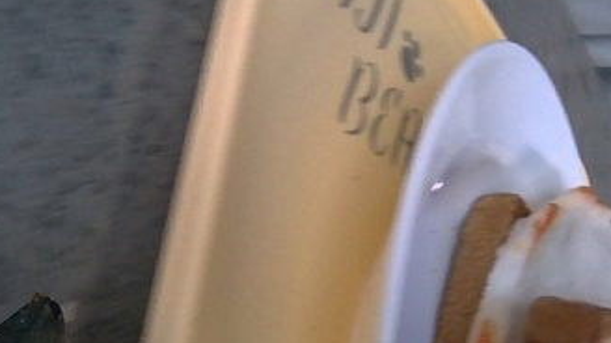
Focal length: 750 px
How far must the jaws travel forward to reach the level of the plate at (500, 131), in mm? 122 millimeters
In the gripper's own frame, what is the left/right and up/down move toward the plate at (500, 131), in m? 0.056 meters to the right, 0.033 meters down
